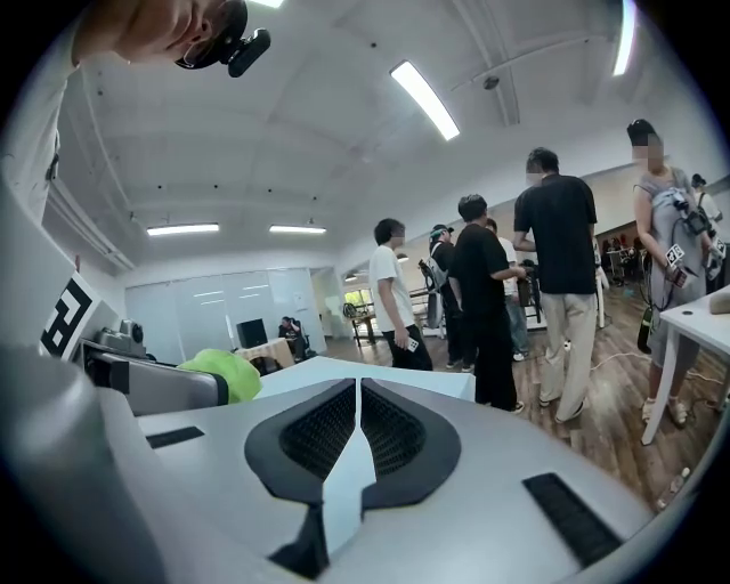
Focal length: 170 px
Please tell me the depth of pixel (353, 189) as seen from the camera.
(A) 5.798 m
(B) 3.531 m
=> B
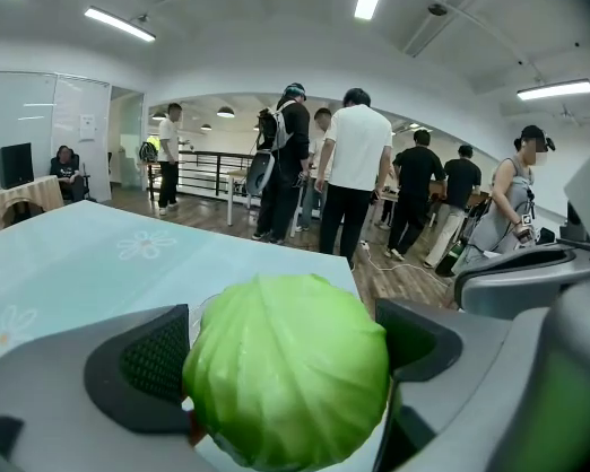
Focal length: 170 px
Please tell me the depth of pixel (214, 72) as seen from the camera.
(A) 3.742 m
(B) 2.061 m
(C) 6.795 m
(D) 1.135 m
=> B
